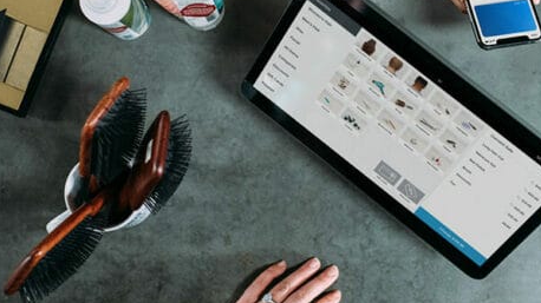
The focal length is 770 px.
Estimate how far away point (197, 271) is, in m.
0.95
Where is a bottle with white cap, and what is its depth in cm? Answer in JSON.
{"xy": [115, 7], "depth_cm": 85.6}
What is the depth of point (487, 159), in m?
0.81
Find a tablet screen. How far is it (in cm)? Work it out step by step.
Location: (402, 126)
Endpoints: (281, 27), (525, 223)
Span in pixels = sqrt((525 - 281)^2 + (223 - 27)^2) = 313 px
Actual span: about 34.3 cm
Depth = focal length * actual span / span in pixels = 770 * 34.3 / 313 = 84.4 cm
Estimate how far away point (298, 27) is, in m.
0.84
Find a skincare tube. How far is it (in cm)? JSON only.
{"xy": [195, 2], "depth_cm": 88.1}
